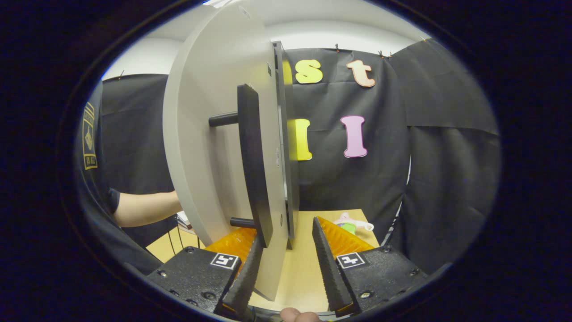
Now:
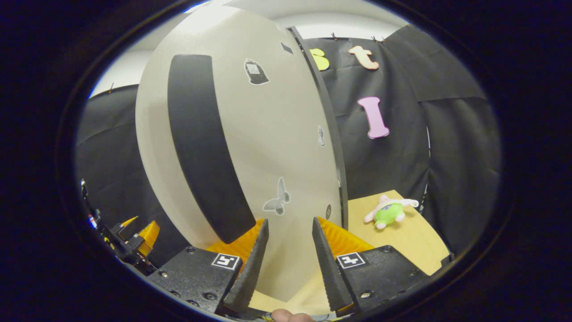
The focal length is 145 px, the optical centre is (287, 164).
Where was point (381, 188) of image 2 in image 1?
[346, 205]
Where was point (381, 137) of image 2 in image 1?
[357, 157]
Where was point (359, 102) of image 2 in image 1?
[342, 119]
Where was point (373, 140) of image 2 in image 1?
[348, 159]
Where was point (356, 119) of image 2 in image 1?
[336, 136]
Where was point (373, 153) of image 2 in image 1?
[346, 171]
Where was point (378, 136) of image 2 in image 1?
[353, 156]
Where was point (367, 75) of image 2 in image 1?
[359, 92]
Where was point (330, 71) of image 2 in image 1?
[321, 84]
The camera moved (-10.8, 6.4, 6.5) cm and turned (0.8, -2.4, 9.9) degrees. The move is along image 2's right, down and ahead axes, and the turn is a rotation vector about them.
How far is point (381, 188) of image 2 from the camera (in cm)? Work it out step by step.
Same point in image 1: (346, 205)
Lens distortion: too large to triangulate
Depth: about 75.7 cm
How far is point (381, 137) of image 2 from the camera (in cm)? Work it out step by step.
Same point in image 1: (357, 157)
Lens distortion: too large to triangulate
Depth: about 67.4 cm
